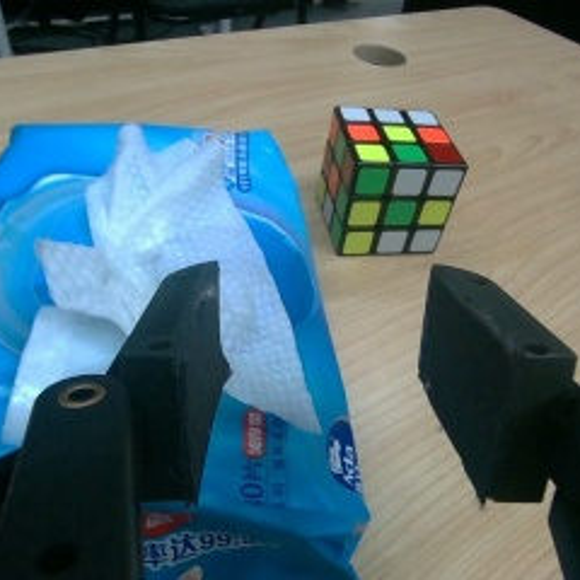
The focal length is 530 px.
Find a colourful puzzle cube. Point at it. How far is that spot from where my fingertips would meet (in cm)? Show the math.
Where the fingertips would meet: pixel (320, 325), depth ≈ 11.4 cm
Colourful puzzle cube: pixel (395, 167), depth ≈ 24.3 cm
Forward = object depth - fingertip depth = 24.3 - 11.4 = 12.9 cm
Right of the fingertips ≈ 4.6 cm
Down from the fingertips ≈ -6.4 cm
Straight-line distance = √(forward² + right² + down²) = √(12.9² + 4.6² + (-6.4)²) = 15.1 cm
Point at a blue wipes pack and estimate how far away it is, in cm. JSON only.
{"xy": [274, 525], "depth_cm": 11.9}
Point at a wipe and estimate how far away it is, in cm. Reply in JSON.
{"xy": [163, 213], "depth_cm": 17.9}
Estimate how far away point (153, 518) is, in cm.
11.9
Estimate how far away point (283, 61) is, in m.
0.450
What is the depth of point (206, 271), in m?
0.099
